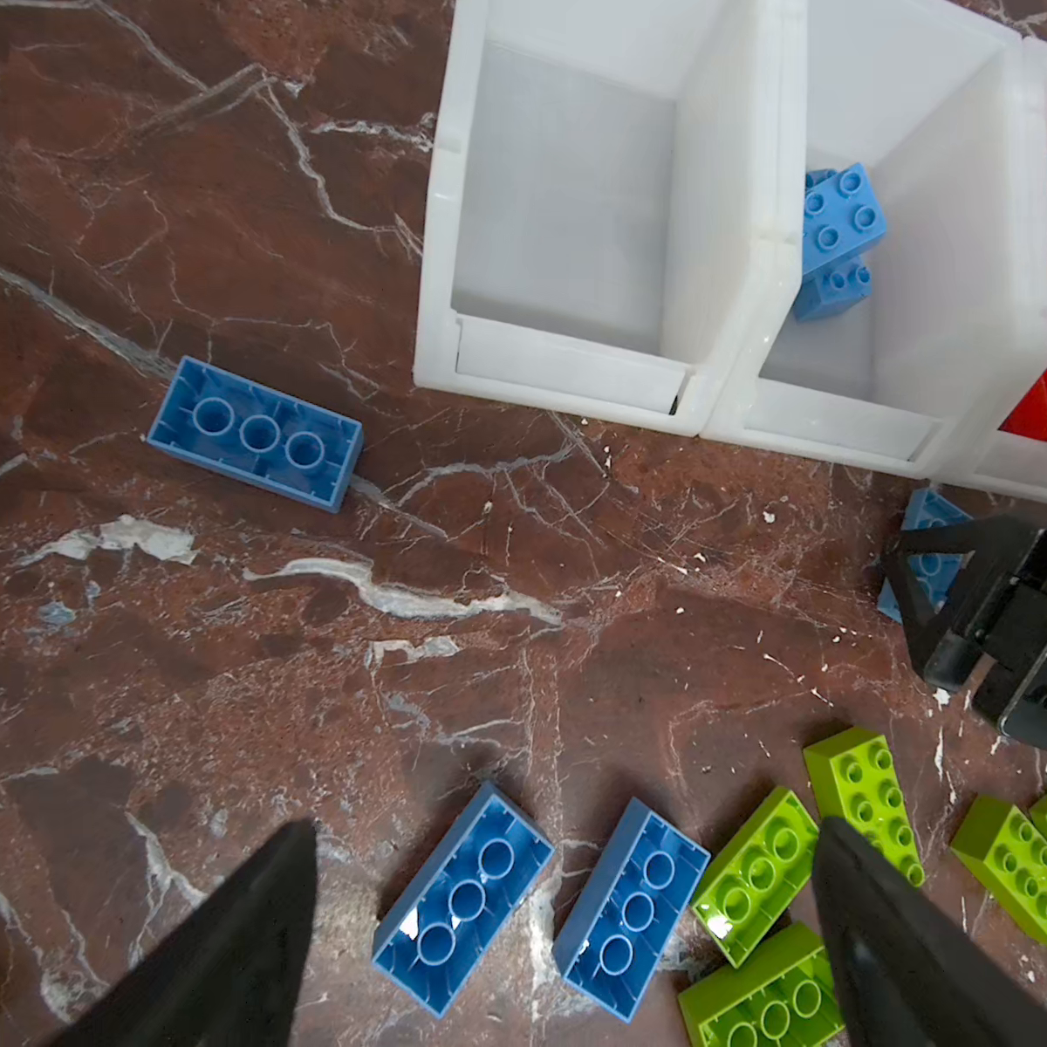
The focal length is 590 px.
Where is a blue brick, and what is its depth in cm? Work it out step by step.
Pixel: (231, 427)
Endpoints: (240, 480), (274, 391)
Apparent span = √((274 - 240)² + (480 - 391)²) = 95 px
Actual span ≈ 3.3 cm
Depth = focal length × actual span / apparent span = 590 × 3.3 / 95 = 20.5 cm
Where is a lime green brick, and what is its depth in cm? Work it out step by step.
Pixel: (755, 878)
Endpoints: (709, 935), (807, 812)
Apparent span = √((807 - 709)² + (935 - 812)²) = 157 px
Actual span ≈ 6.5 cm
Depth = focal length × actual span / apparent span = 590 × 6.5 / 157 = 24.4 cm
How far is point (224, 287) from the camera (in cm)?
23.6
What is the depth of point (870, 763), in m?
0.263
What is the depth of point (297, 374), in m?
0.239
